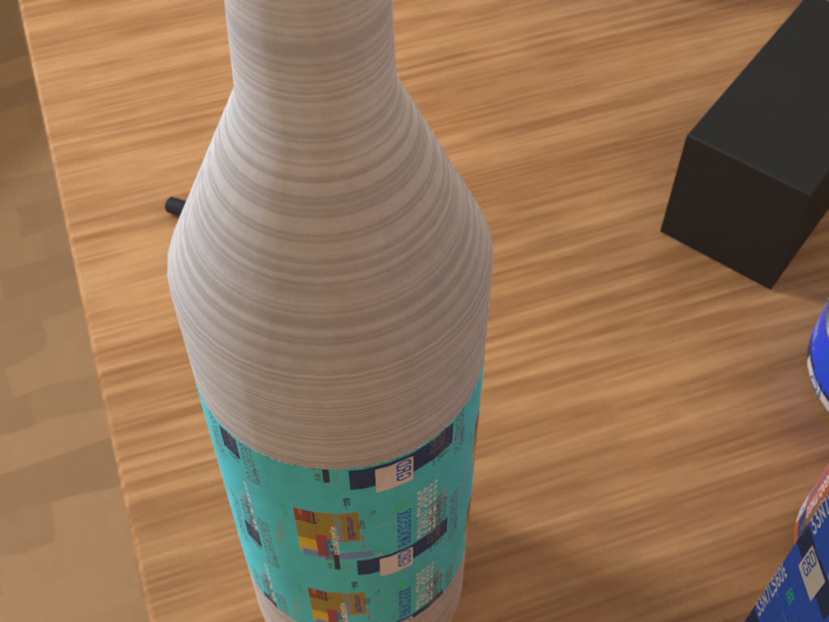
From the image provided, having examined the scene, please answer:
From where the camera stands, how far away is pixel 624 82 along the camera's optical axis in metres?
0.568

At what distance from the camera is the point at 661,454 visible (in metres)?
0.441

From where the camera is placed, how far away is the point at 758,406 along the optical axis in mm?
455

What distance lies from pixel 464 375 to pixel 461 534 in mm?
99

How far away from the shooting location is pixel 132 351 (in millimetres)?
470

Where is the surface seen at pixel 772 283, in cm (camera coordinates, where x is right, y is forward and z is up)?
(15.5, 48.5, 1.2)

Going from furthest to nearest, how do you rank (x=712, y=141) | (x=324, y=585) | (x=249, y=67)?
(x=712, y=141) > (x=324, y=585) > (x=249, y=67)

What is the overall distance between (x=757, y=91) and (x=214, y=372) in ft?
1.022

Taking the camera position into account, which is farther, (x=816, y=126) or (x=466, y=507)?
(x=816, y=126)

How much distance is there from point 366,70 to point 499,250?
0.998 feet

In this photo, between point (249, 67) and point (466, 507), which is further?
point (466, 507)

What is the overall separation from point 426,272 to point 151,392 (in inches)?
9.91

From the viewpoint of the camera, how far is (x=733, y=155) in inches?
17.80

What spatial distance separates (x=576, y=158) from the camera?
0.537m

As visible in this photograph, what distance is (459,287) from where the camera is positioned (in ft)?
0.802

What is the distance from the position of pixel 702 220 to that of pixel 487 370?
117 mm

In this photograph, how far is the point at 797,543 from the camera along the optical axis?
0.284 meters

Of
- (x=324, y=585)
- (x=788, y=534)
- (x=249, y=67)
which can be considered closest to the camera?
(x=249, y=67)

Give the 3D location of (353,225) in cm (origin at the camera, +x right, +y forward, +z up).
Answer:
(-1.2, 22.1, 1.7)

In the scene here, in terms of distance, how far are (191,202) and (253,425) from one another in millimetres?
54

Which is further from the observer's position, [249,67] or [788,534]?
[788,534]

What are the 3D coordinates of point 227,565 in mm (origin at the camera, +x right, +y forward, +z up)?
(-69, 413, -94)

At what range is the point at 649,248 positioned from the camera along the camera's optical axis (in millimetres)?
504
